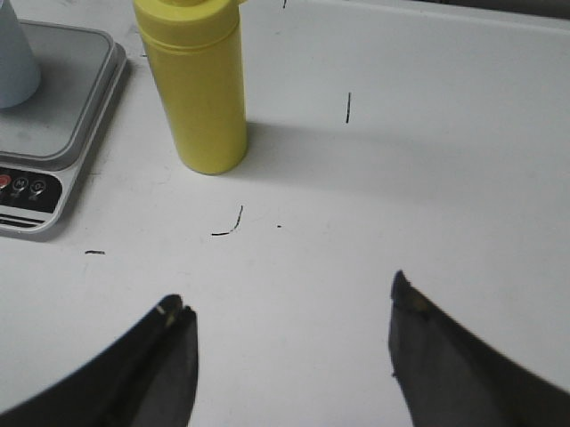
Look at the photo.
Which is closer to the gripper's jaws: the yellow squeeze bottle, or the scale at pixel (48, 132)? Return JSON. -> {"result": "yellow squeeze bottle"}
